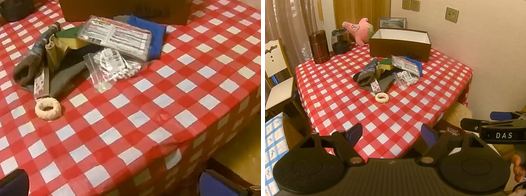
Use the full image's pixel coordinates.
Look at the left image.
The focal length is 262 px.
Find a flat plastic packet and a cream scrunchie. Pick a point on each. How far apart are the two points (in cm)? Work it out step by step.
Flat plastic packet: pixel (118, 37), depth ~ 51.2 cm
Cream scrunchie: pixel (48, 107), depth ~ 47.1 cm
Gap across the image ~ 19.2 cm
Depth gap = 51.2 - 47.1 = 4.1 cm
Distance = sqrt(gap across the image**2 + depth gap**2) = sqrt(19.2**2 + 4.1**2) = 19.6 cm
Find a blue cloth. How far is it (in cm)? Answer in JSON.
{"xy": [155, 35], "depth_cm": 54.6}
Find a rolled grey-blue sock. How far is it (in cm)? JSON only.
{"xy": [33, 58], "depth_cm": 46.9}
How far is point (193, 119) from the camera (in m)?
0.394
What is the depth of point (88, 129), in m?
0.423
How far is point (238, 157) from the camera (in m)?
0.545
